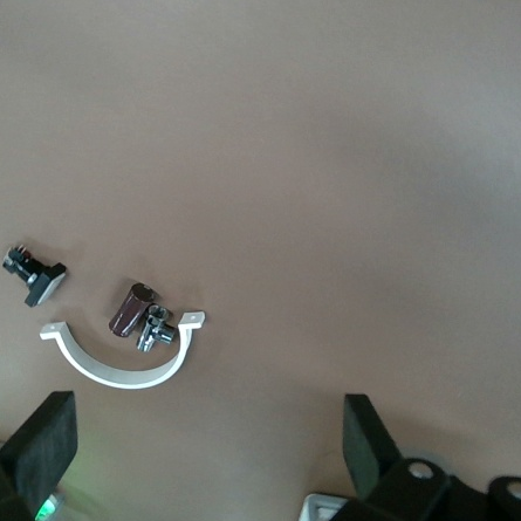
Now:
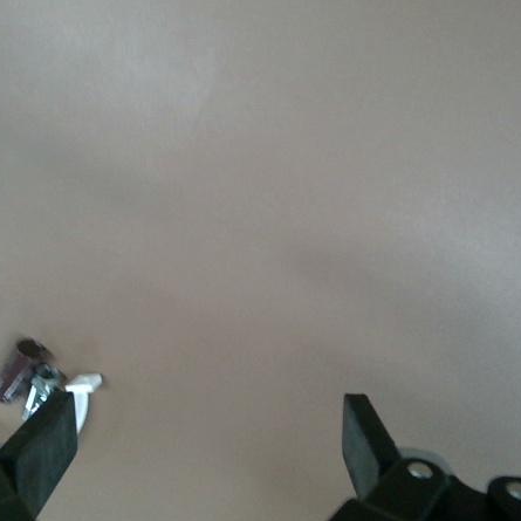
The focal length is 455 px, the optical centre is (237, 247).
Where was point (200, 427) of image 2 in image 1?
[290, 351]
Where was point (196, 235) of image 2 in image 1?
[293, 193]
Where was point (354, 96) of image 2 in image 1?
[458, 59]
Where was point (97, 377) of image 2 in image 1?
[201, 315]
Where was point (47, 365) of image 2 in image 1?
[157, 306]
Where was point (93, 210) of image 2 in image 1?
[195, 170]
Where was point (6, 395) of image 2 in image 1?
[123, 331]
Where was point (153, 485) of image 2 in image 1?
[248, 394]
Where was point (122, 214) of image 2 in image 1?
[224, 174]
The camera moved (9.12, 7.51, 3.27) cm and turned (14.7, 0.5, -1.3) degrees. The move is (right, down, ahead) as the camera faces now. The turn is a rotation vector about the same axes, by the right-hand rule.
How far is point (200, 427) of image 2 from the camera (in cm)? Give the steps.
Same point in image 1: (290, 351)
Lens distortion: small
Without the rotation = (290, 351) rotated by (-14.7, -0.5, 1.3) degrees = (287, 486)
Shift in x = 287 - 200 = 87 px
Pixels from centre = 287 - 237 = 50 px
Depth = (focal length × move right - pixels from centre × move ahead) / shift = (455 × 9.12 - 50 × 3.27) / 87 = (4149.6 - 163.5) / 87 = 3986.1 / 87 = 45.8 cm
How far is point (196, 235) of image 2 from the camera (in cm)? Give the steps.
Same point in image 1: (293, 193)
Lens distortion: small
Without the rotation = (293, 193) rotated by (-14.7, -0.5, 1.3) degrees = (289, 312)
Shift in x = 289 - 196 = 93 px
Pixels from centre = 289 - 237 = 52 px
Depth = (focal length × move right - pixels from centre × move ahead) / shift = (455 × 9.12 - 52 × 3.27) / 93 = (4149.6 - 170.04) / 93 = 3979.56 / 93 = 42.8 cm
